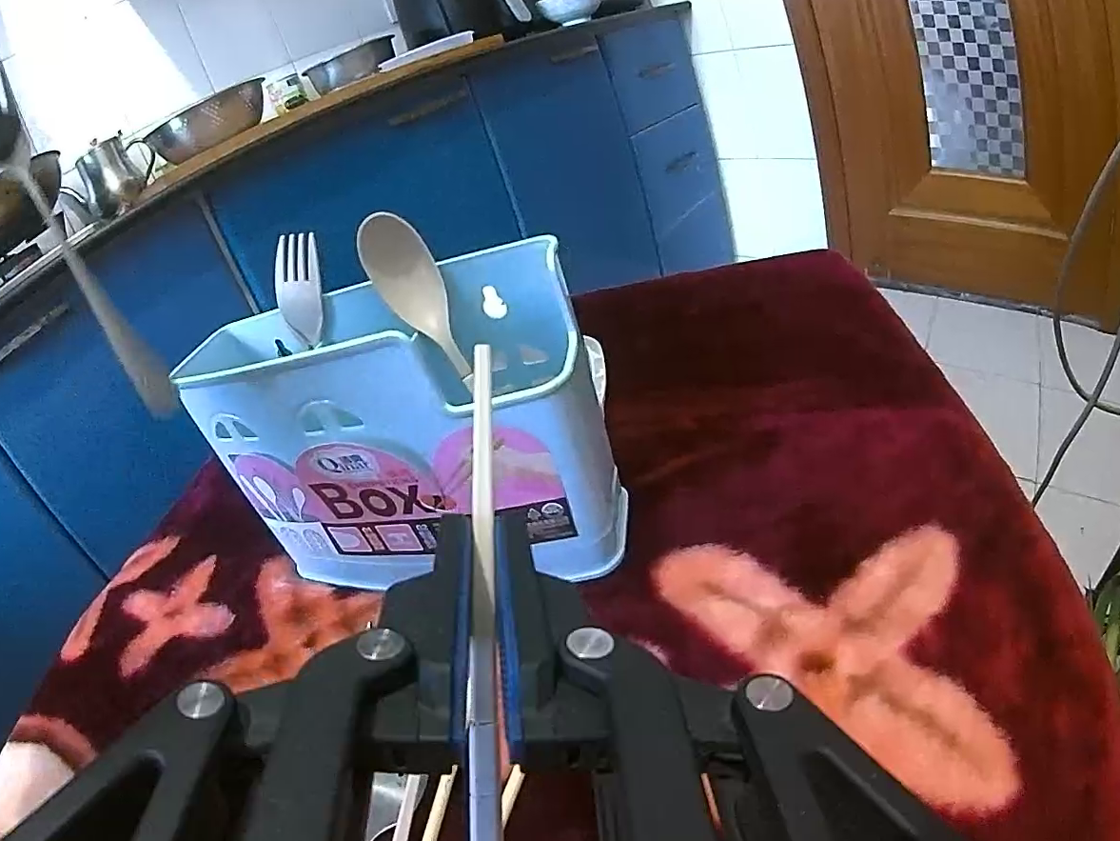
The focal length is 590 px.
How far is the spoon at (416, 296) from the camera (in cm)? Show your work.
True size ≈ 2.6 cm
Endpoints: (394, 312), (443, 279)
Size in pixels = √((443 − 394)² + (312 − 279)²) = 59 px
Depth = focal length × true size ÷ size in pixels = 590 × 2.6 ÷ 59 = 26.0 cm
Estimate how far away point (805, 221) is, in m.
1.35
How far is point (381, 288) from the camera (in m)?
0.25
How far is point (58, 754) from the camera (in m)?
0.22
